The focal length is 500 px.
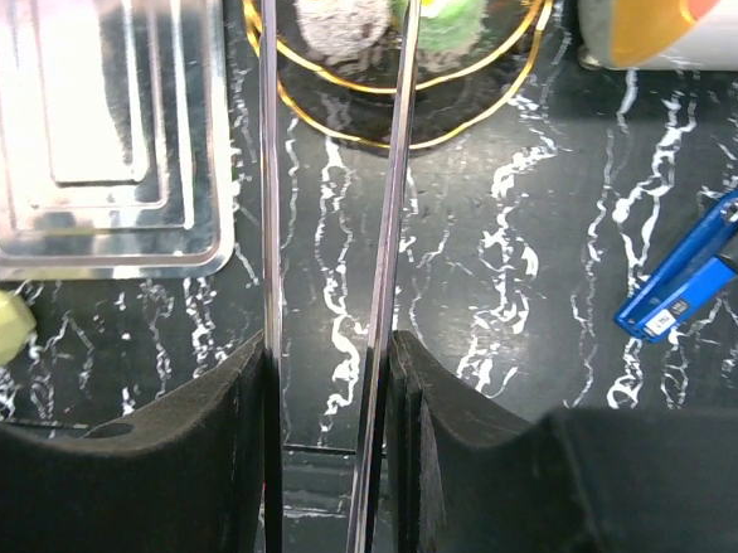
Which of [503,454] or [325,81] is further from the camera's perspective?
[325,81]

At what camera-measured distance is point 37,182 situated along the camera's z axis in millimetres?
455

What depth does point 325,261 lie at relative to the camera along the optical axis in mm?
453

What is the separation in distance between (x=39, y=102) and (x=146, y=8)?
0.432 ft

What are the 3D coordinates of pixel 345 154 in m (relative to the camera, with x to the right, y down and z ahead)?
(-0.021, -0.108, 0.439)

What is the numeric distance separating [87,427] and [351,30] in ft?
1.468

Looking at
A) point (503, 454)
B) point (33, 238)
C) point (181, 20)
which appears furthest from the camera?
point (33, 238)

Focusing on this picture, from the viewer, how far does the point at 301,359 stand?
466mm

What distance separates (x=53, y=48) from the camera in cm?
43.8

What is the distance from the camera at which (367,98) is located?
43.2 cm

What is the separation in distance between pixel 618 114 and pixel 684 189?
8.7cm

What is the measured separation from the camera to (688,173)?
1.407 ft

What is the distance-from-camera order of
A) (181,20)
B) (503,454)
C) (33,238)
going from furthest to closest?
(33,238), (181,20), (503,454)

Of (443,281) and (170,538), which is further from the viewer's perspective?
(443,281)

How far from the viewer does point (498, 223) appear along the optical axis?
44.2cm

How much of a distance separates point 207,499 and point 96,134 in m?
0.467

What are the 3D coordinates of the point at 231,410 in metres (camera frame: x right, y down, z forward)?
(-0.024, 0.024, 0.087)

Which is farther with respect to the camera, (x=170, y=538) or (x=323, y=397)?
(x=323, y=397)

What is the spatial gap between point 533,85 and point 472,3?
15.9cm

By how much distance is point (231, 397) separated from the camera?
0.295 ft

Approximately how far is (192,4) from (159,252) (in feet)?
0.724

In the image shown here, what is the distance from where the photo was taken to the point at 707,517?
3.0 centimetres

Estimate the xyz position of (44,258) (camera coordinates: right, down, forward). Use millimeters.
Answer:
(-311, -17, 464)
